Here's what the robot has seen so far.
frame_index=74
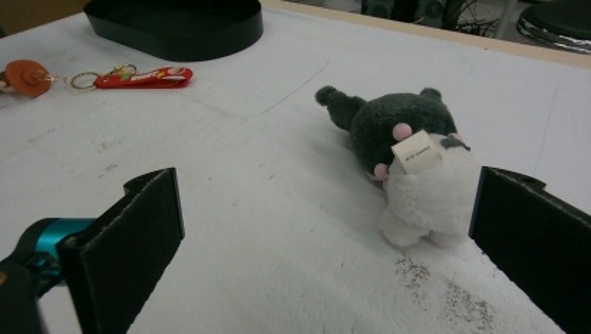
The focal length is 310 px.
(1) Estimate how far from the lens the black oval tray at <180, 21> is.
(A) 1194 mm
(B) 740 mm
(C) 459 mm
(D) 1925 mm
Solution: (C) 459 mm
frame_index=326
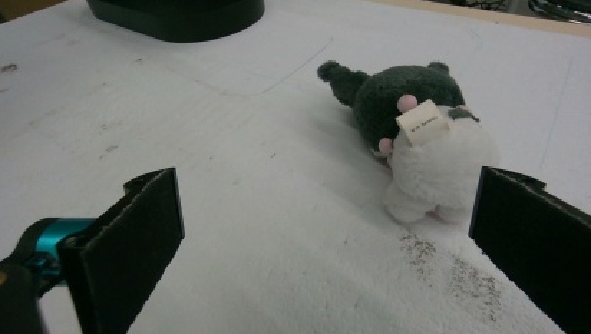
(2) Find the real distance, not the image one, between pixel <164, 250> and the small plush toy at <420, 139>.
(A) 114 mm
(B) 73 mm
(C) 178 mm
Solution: (A) 114 mm
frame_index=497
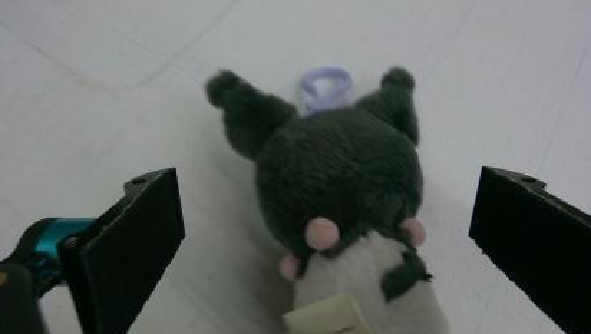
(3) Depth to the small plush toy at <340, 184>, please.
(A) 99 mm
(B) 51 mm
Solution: (A) 99 mm
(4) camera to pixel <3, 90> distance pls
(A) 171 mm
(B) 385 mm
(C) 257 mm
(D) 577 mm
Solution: (A) 171 mm
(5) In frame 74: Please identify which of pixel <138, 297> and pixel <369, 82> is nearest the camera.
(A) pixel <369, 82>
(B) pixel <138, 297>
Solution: (B) pixel <138, 297>
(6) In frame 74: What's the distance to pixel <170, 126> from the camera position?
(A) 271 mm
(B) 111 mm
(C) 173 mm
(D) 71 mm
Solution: (A) 271 mm
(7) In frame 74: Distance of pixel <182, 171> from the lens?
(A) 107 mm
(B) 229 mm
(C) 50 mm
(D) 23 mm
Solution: (B) 229 mm
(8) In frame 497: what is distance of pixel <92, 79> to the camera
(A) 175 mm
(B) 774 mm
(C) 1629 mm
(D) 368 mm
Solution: (A) 175 mm
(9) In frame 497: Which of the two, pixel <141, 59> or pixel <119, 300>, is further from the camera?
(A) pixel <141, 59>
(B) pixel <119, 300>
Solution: (A) pixel <141, 59>
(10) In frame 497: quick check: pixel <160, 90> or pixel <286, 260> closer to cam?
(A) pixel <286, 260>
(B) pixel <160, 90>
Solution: (A) pixel <286, 260>
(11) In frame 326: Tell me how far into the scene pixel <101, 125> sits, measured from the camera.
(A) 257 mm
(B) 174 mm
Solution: (A) 257 mm
